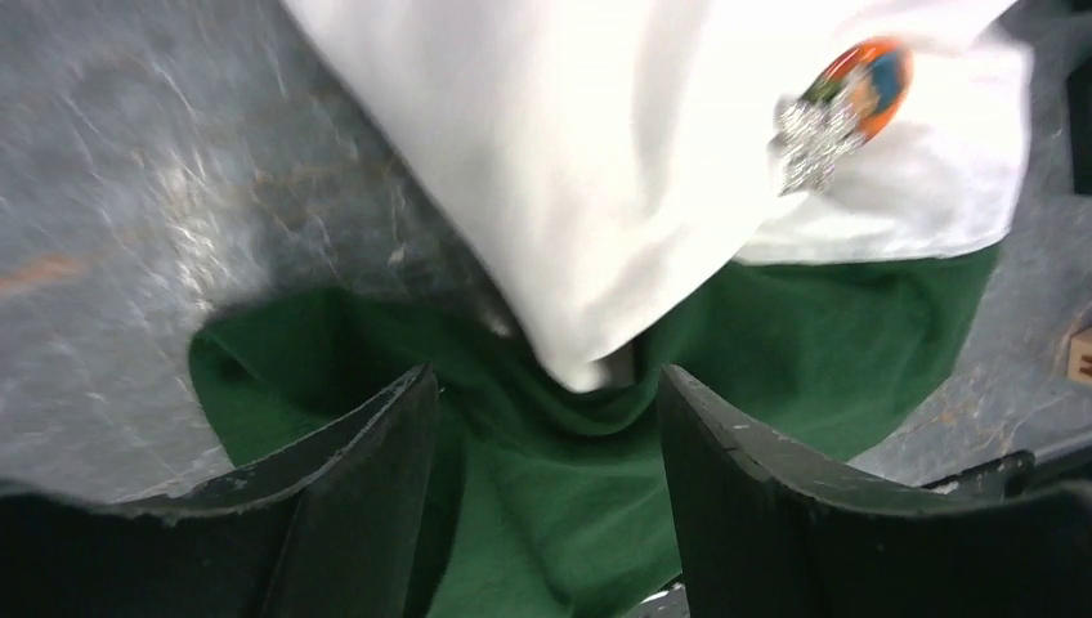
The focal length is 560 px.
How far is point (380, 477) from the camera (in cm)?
9.8
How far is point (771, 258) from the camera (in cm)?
20.8
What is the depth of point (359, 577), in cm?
8.8
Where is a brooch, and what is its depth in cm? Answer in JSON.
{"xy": [844, 103], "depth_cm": 20.3}
